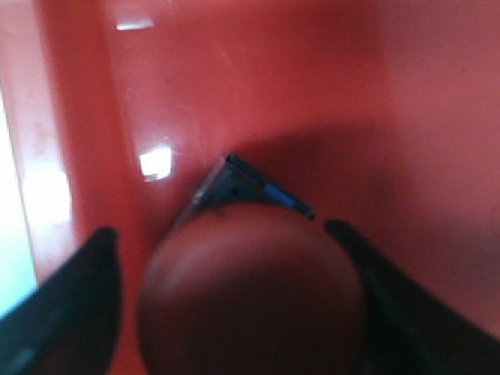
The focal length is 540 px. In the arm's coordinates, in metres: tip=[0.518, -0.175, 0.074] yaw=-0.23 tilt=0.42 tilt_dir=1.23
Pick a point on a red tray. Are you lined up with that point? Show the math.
Red tray: at (375, 44)
Spot straight below the gripper: (232, 267)
Offset right in the picture ≈ 0.047 m
Offset up in the picture ≈ 0.056 m
Picture right, in the arm's axes = (cos(yaw), sin(yaw)) = (cos(-0.23), sin(-0.23)) = (0.974, -0.228)
Picture up, in the arm's axes = (-sin(yaw), cos(yaw)) = (0.228, 0.974)
Move = offset right · picture right + offset up · picture up = 0.047 · (0.974, -0.228) + 0.056 · (0.228, 0.974) = (0.059, 0.044) m
Goal = tip + move = (0.518, -0.175) + (0.059, 0.044) = (0.577, -0.131) m
Distance to move = √(0.059² + 0.044²) = 0.074 m
Lined up (within 0.02 m)? 0.074 ≥ 0.02, so no
